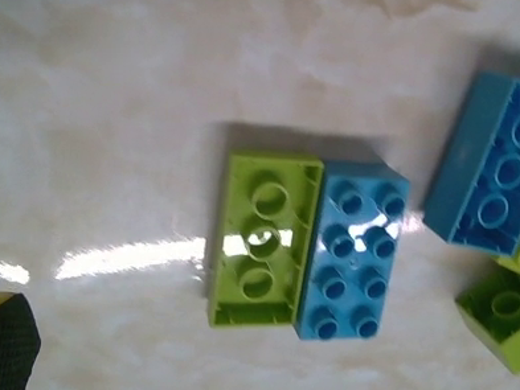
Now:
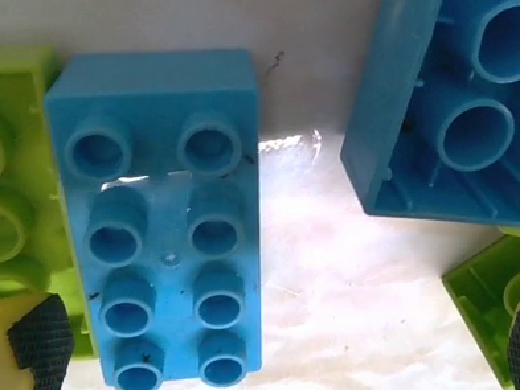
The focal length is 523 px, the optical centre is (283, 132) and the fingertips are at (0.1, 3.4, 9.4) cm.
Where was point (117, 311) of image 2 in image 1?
[333, 286]
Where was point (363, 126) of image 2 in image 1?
[438, 205]
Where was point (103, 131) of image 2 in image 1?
[357, 195]
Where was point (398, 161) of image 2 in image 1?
[457, 222]
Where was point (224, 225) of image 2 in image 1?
[391, 244]
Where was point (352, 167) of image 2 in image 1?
[434, 225]
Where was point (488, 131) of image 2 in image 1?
[498, 210]
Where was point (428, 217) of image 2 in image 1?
[469, 250]
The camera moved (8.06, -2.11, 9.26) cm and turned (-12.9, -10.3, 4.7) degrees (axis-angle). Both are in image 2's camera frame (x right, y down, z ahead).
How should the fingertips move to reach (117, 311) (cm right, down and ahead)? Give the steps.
Same point in image 1: (333, 286)
Lens distortion: small
Without the rotation = (333, 286) rotated by (12.9, 10.3, -4.7) degrees = (435, 159)
Disparity in x = 435 - 117 = 318 px
Pixels from centre = 435 - 283 = 152 px
Depth = (focal length * move right - pixels from centre * move ahead) / disparity = (523 * 8.06 - 152 * 9.26) / 318 = (4215.38 - 1407.52) / 318 = 2807.86 / 318 = 8.8 cm
Right of the camera = (x - centre x) * depth / focal length = (117 - 283) * 8.8 / 523 = -2.8 cm
Down from the camera = (y - centre y) * depth / focal length = (311 - 132) * 8.8 / 523 = 3.0 cm
From the fingertips = (right, down, depth) - fingertips = (-2.8, 3.0, 8.8) - (0.1, 3.4, 9.4) = (-2.9, -0.4, -0.6) cm
Between the fingers? maybe
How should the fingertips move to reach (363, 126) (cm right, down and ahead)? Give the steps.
Same point in image 1: (438, 205)
Lens distortion: small
Without the rotation = (438, 205) rotated by (12.9, 10.3, -4.7) degrees = (548, 70)
Disparity in x = 548 - 363 = 185 px
Pixels from centre = 548 - 283 = 265 px
Depth = (focal length * move right - pixels from centre * move ahead) / disparity = (523 * 8.06 - 265 * 9.26) / 185 = (4215.38 - 2453.9) / 185 = 1761.48 / 185 = 9.5 cm
Right of the camera = (x - centre x) * depth / focal length = (363 - 283) * 9.5 / 523 = 1.5 cm
Down from the camera = (y - centre y) * depth / focal length = (126 - 132) * 9.5 / 523 = -0.1 cm
From the fingertips = (right, down, depth) - fingertips = (1.5, -0.1, 9.5) - (0.1, 3.4, 9.4) = (1.4, -3.5, 0.1) cm
Between the fingers? no
